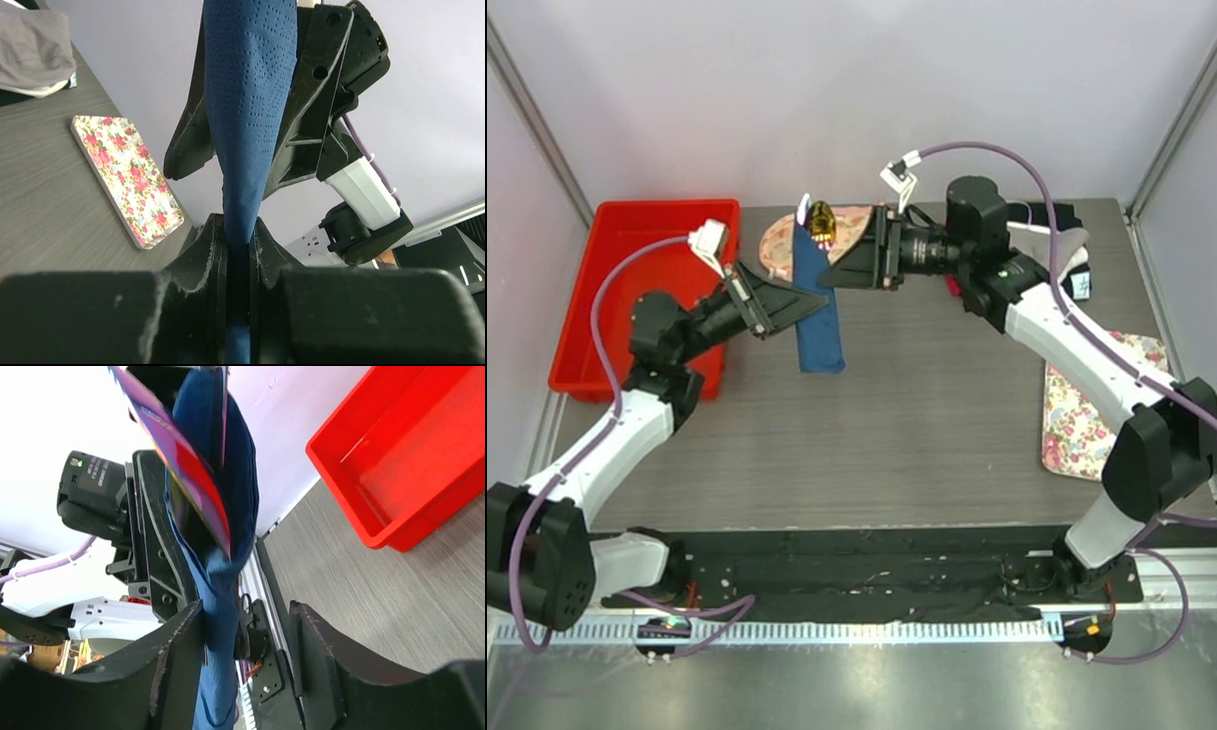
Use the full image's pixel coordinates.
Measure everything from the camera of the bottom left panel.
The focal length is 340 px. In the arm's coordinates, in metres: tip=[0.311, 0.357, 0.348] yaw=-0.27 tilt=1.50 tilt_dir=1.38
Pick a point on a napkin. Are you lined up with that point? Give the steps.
Napkin: at (223, 535)
Where the gripper would land if lowered straight down: (248, 608)
Gap right in the picture ≈ 0.033 m (measured in the arm's xy plane; from this camera angle, the point appears left of the landing spot)
Gap up in the picture ≈ 0.002 m
Picture right, in the arm's axes = (cos(yaw), sin(yaw)) = (cos(-0.27), sin(-0.27)) = (0.964, -0.267)
Picture up, in the arm's axes = (-sin(yaw), cos(yaw)) = (0.267, 0.964)
Move = gap right × picture right + gap up × picture up = 0.033 × (0.964, -0.267) + 0.002 × (0.267, 0.964) = (0.032, -0.007) m
New position = tip + move = (0.311, 0.357) + (0.032, -0.007) = (0.343, 0.350) m
Distance to move = √(0.032² + (-0.007)²) = 0.033 m
Lined up (within 0.02 m)? 0.033 ≥ 0.02, so no
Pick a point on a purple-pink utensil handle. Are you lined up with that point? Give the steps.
Purple-pink utensil handle: at (185, 458)
Where the gripper would land if lowered straight down: (248, 608)
Gap right in the picture ≈ 0.042 m (measured in the arm's xy plane; from this camera angle, the point appears left of the landing spot)
Gap up in the picture ≈ 0.013 m
Picture right, in the arm's axes = (cos(yaw), sin(yaw)) = (cos(-0.27), sin(-0.27)) = (0.964, -0.267)
Picture up, in the arm's axes = (-sin(yaw), cos(yaw)) = (0.267, 0.964)
Move = gap right × picture right + gap up × picture up = 0.042 × (0.964, -0.267) + 0.013 × (0.267, 0.964) = (0.044, 0.001) m
New position = tip + move = (0.311, 0.357) + (0.044, 0.001) = (0.355, 0.358) m
Distance to move = √(0.044² + 0.001²) = 0.044 m
Lined up (within 0.02 m)? 0.044 ≥ 0.02, so no
